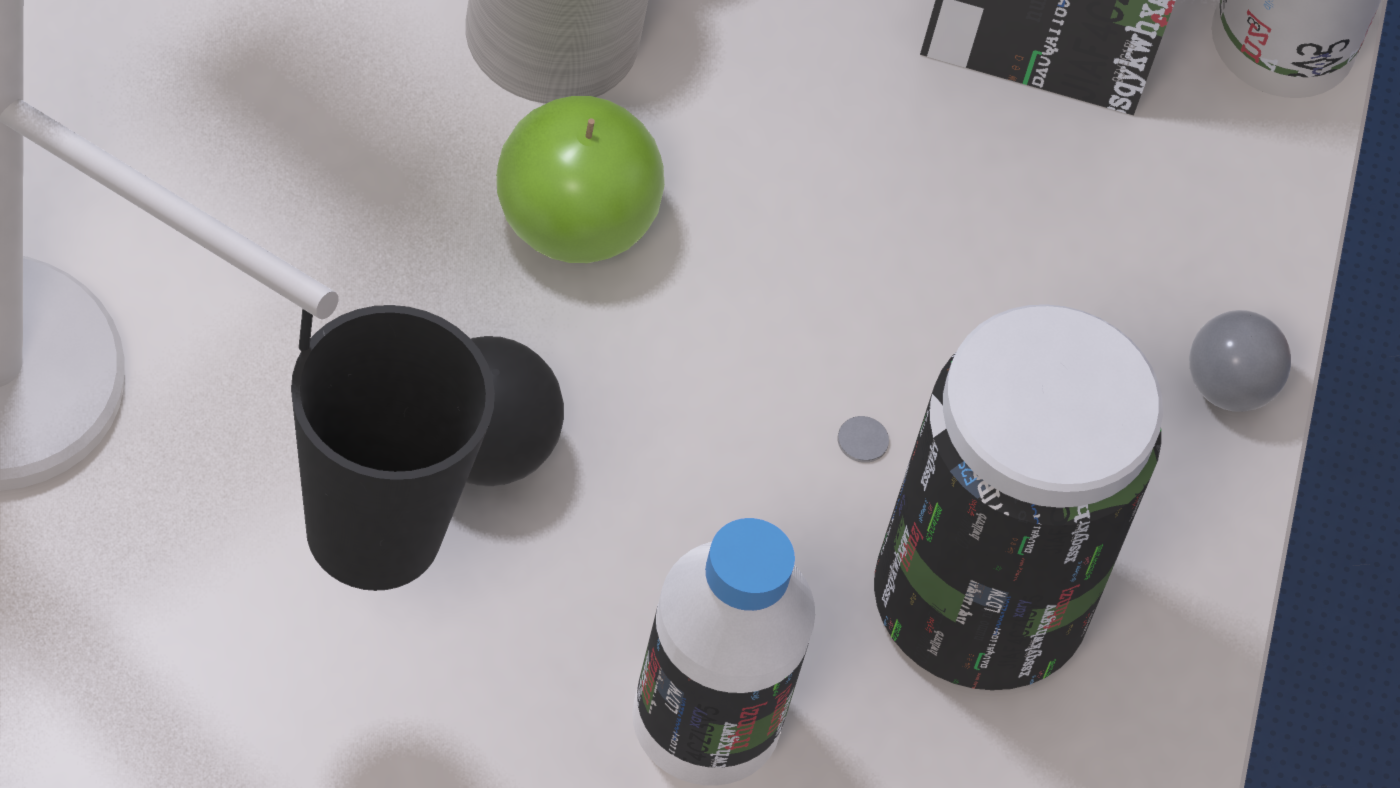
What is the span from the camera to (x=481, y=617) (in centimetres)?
172.4

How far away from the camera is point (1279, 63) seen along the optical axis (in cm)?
187.9

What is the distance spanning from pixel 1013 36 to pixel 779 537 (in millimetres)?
328

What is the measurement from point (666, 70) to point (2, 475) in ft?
1.08

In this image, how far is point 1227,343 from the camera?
178.5 centimetres

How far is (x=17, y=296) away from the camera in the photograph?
1.69 meters

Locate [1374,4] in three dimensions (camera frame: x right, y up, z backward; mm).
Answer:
(272, 157, -1858)

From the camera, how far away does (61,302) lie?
1.76 m

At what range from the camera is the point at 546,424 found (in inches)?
67.75

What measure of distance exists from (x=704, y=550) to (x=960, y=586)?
101 millimetres

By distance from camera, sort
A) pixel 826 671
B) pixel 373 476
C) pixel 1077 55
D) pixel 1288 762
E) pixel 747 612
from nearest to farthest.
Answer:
pixel 373 476
pixel 747 612
pixel 826 671
pixel 1077 55
pixel 1288 762

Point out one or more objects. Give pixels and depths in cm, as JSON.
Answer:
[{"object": "ball", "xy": [1240, 360], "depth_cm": 178.3}, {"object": "bottle", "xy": [724, 655], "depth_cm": 162.2}]

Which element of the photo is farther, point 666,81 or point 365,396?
point 666,81

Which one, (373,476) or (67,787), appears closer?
(373,476)

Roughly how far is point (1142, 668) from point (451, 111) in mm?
357

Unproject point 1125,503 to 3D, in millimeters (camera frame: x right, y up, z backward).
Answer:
(151, -39, -1630)

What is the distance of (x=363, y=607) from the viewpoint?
1.72 meters

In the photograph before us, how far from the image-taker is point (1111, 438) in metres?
1.62
